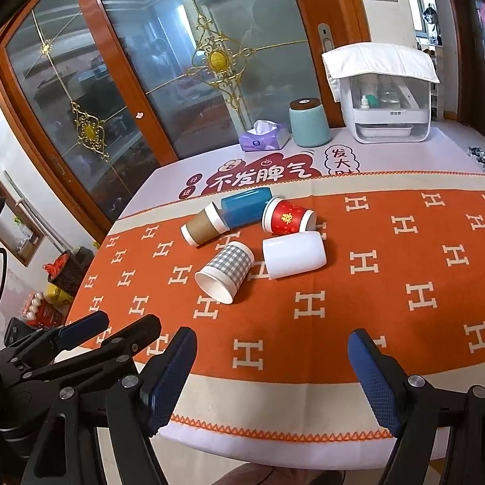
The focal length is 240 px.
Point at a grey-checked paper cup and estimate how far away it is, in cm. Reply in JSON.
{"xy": [221, 278], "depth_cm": 36.8}
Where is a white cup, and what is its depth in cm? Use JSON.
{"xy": [293, 253], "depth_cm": 37.5}
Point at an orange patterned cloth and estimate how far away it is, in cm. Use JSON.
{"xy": [433, 266], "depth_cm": 34.5}
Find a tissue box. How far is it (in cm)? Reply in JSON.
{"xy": [273, 139], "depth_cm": 68.4}
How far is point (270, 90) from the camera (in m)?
0.695
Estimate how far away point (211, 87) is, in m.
0.678
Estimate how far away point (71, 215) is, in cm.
117.6
